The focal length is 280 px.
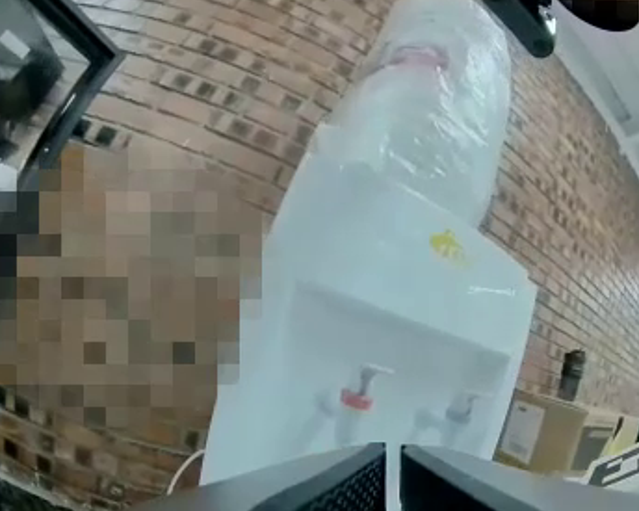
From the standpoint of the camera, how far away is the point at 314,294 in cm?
19.6

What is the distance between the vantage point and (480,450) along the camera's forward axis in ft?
0.698

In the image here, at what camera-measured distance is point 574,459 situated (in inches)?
13.16

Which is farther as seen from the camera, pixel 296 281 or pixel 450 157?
pixel 450 157

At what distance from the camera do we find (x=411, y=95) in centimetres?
30.3

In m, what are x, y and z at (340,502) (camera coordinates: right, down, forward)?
(0.003, 0.074, 0.064)

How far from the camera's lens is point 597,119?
3.694 ft

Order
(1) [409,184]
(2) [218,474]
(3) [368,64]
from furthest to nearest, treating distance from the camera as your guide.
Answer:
(3) [368,64], (1) [409,184], (2) [218,474]

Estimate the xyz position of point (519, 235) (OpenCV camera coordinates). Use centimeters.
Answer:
(65.7, -9.7, 79.9)

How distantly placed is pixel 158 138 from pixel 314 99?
0.356 m

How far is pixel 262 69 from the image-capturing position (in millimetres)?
653

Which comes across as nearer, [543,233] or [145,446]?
[145,446]

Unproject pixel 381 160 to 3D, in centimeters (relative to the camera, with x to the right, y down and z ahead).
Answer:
(6.2, -10.2, 29.4)

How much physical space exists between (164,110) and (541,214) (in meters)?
1.177

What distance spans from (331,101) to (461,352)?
66.8 centimetres

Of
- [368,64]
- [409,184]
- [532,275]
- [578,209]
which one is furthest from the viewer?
[578,209]

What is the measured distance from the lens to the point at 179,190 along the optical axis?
57.7 cm

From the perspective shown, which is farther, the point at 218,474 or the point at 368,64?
the point at 368,64

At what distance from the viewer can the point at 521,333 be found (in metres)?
0.244

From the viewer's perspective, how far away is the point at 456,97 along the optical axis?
0.305m

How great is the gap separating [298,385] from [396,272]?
11.3cm

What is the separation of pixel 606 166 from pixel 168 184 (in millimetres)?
1986

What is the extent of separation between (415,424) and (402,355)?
68mm
